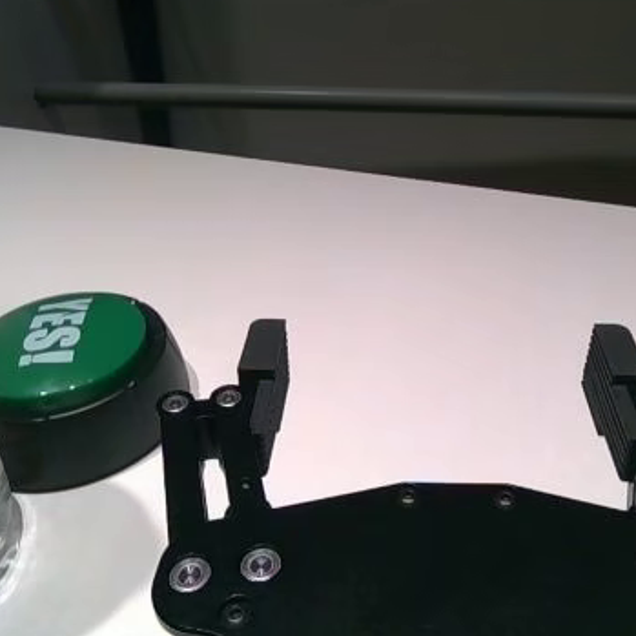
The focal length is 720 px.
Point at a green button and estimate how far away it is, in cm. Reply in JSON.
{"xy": [64, 383], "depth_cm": 23.8}
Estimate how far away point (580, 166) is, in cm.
92.0
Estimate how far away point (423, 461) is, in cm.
26.2
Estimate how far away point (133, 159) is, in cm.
50.7
